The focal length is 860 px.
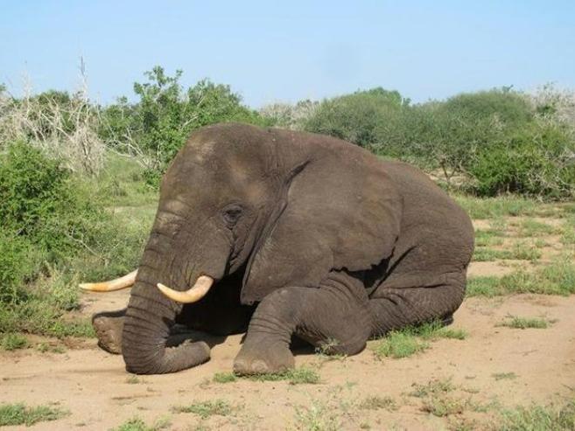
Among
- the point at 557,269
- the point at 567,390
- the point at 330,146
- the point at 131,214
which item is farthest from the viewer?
the point at 131,214

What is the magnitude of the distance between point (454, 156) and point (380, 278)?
1315 centimetres

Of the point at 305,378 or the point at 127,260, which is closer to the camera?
the point at 305,378

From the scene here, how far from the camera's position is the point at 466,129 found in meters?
19.8

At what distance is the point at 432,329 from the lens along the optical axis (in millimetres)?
7476

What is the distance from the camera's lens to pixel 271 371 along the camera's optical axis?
6066 millimetres

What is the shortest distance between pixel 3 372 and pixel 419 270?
349cm

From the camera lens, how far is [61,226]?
9954 millimetres

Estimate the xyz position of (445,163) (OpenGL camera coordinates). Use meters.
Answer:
(3.71, 1.21, -20.29)

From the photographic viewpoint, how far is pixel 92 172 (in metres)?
17.6

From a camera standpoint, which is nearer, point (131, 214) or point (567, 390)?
point (567, 390)

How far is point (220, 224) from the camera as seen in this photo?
6422mm

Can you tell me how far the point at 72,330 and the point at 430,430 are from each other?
146 inches

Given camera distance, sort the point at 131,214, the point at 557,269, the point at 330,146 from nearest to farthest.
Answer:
the point at 330,146 → the point at 557,269 → the point at 131,214

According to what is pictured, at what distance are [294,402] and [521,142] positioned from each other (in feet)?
46.5

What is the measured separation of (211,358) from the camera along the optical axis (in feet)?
22.4

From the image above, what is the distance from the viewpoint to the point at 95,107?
1874 cm

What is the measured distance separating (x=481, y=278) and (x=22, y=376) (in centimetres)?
532

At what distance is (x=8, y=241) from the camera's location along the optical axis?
7.89 meters

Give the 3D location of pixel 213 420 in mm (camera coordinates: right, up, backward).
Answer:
(-447, -1237, -5188)

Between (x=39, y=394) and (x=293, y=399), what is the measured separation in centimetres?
171

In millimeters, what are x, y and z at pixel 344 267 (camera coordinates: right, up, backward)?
(451, -416, -6836)

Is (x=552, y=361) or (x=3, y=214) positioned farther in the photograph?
(x=3, y=214)
